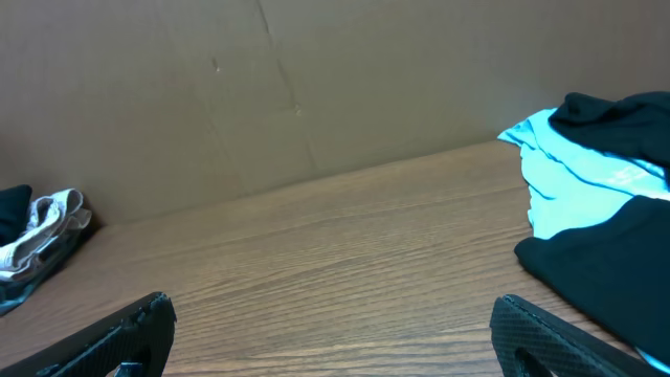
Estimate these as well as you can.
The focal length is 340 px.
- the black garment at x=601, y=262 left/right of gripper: right
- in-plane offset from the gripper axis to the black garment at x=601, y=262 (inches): right by 9.1 and down by 4.3
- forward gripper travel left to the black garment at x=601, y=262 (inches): 6.6
